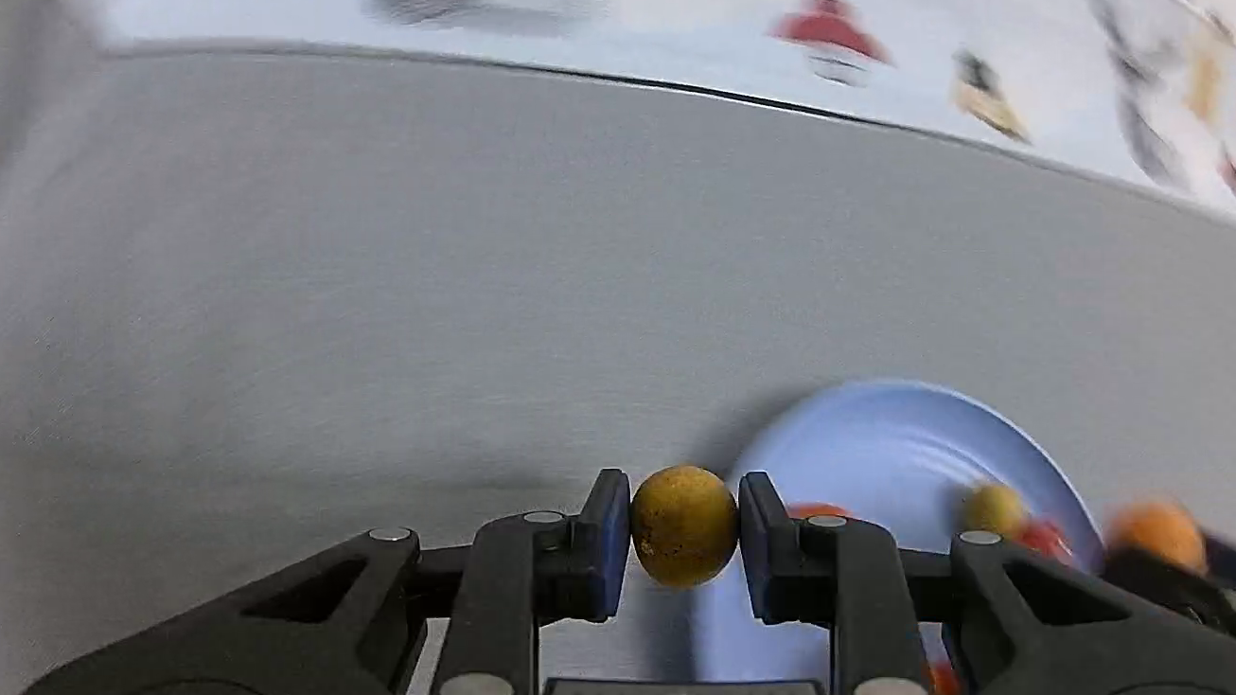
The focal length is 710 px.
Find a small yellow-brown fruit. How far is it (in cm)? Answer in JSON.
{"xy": [683, 525], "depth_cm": 13.6}
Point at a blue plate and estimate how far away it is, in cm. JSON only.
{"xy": [899, 434], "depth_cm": 27.3}
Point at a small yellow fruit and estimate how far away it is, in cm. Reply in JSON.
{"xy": [991, 505], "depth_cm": 26.2}
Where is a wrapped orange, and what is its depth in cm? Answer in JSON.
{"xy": [1159, 533], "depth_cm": 17.6}
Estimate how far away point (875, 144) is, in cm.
39.4
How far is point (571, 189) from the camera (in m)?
0.295
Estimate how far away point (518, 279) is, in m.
0.263
